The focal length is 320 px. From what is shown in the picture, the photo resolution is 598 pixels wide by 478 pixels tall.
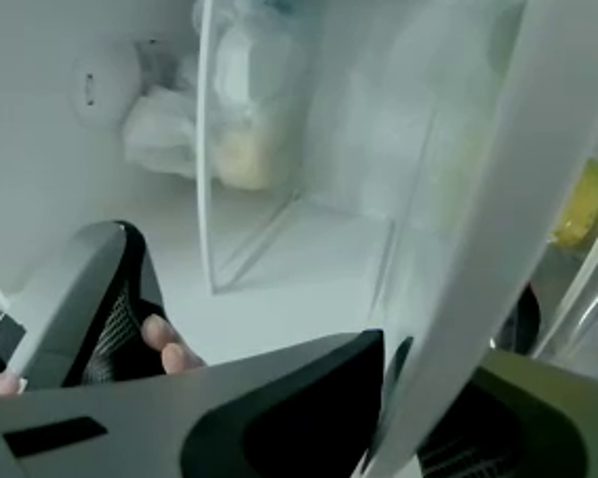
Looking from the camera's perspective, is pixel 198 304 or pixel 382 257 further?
pixel 382 257

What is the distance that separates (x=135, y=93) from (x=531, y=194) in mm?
485

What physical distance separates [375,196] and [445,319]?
0.509 m

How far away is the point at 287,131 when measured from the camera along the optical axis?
0.462 m

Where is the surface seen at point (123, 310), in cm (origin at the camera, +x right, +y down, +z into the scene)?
(-8.4, 3.5, 15.4)

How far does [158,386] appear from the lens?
0.077 m

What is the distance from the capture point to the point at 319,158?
1.819ft

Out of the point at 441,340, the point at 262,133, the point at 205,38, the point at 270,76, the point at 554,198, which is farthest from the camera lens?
the point at 262,133

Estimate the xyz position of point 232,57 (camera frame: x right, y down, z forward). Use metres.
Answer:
(-0.077, -0.181, 0.303)

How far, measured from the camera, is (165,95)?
1.278 ft

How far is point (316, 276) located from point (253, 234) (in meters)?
0.123

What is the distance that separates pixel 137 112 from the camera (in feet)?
1.322

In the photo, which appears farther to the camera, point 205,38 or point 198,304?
point 198,304

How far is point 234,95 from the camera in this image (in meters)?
0.335

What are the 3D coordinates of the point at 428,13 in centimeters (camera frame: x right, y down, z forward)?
(17.5, -32.9, 36.2)

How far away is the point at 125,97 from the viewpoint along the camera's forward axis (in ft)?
1.298

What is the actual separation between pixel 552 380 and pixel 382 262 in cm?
41.1

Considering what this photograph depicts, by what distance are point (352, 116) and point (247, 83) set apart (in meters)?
0.225

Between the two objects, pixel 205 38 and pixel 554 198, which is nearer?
pixel 554 198

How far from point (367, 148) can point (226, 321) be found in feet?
1.112

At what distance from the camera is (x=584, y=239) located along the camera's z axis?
218 mm

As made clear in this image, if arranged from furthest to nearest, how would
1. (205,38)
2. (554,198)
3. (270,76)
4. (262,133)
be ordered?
(262,133) > (270,76) > (205,38) > (554,198)

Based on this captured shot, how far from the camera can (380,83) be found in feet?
1.465
